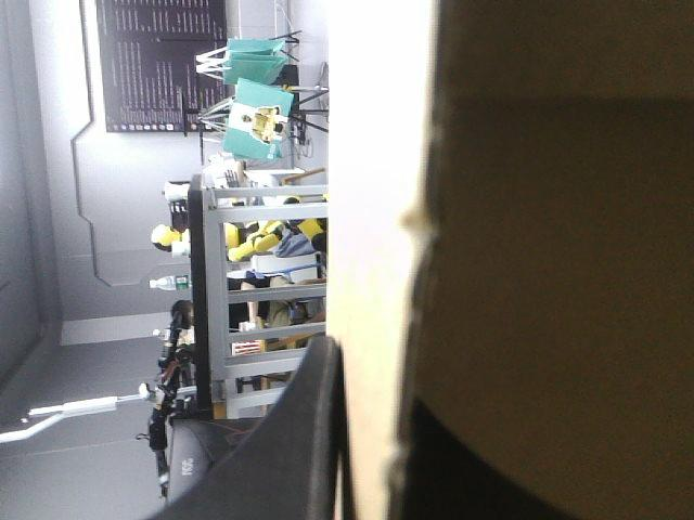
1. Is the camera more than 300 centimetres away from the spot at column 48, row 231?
Yes
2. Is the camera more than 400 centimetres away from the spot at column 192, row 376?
No
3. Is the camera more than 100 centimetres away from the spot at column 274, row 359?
Yes
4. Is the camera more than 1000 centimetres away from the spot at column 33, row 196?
No
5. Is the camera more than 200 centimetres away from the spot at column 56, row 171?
Yes
